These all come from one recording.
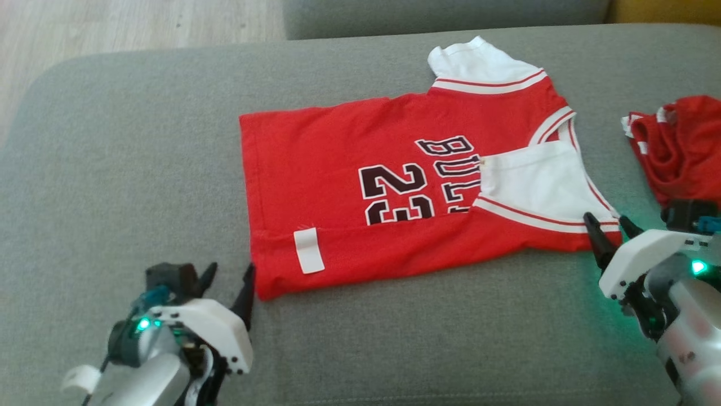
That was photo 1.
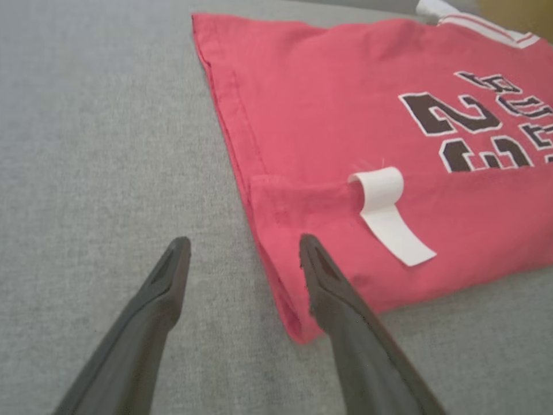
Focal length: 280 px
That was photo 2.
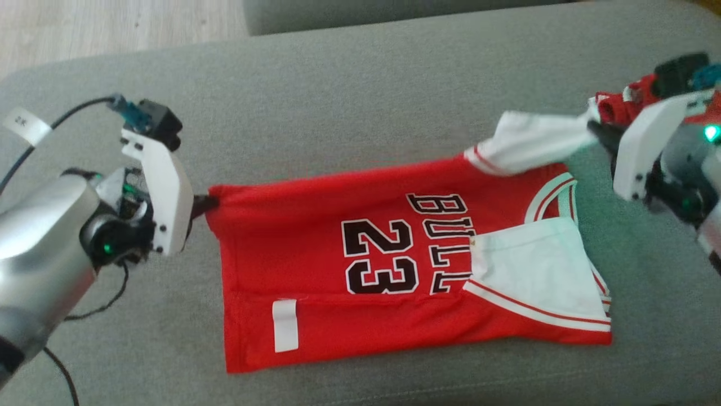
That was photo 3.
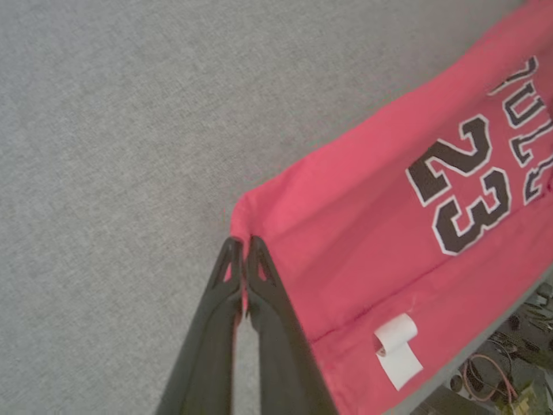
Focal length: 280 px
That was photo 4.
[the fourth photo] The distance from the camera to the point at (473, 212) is 22 cm.
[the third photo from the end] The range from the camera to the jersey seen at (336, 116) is 20 cm.
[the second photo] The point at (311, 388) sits 12 cm from the camera.
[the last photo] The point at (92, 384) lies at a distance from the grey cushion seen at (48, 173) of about 12 cm.
